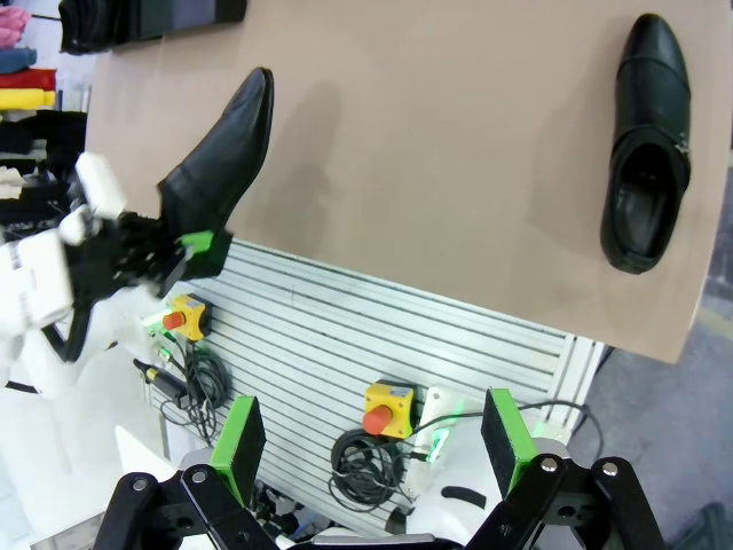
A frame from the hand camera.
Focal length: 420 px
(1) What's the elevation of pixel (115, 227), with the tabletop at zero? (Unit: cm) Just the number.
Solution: 26.4
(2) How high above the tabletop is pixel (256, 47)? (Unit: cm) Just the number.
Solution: 0.0
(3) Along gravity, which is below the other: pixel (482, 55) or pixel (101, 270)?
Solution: pixel (482, 55)
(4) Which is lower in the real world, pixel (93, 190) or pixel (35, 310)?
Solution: pixel (93, 190)
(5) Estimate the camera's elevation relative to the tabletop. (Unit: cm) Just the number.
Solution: 46.5
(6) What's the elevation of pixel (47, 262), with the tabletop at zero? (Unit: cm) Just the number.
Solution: 34.7
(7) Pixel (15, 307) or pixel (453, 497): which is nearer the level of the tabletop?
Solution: pixel (453, 497)
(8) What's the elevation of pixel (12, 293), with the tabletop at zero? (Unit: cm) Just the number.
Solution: 37.7
